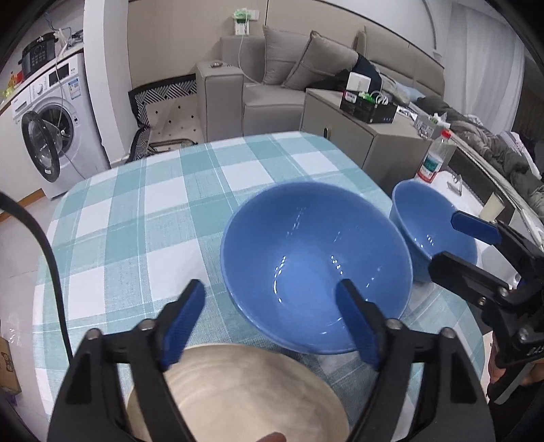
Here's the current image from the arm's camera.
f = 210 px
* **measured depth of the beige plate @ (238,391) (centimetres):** 15.0
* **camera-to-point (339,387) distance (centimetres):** 16.4
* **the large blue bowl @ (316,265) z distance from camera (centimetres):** 23.9
